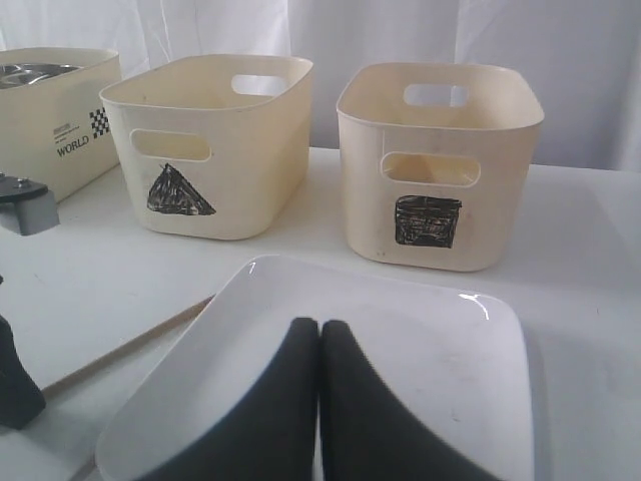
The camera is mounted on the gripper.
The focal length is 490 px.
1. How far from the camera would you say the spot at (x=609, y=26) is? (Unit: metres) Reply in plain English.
I'd say 0.641 m.
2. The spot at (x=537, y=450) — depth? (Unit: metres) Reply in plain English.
I'd estimate 0.294 m.
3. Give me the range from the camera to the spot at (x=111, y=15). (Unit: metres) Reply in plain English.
Roughly 0.809 m from the viewpoint.
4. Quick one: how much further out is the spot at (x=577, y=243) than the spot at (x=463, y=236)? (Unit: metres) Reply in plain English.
My estimate is 0.076 m.
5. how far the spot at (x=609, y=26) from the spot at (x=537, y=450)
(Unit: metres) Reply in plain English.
Around 0.573 m, point to point.
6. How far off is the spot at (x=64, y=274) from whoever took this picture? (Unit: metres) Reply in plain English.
About 0.468 m.
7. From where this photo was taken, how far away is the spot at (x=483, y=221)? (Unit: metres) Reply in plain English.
It's 0.411 m away.
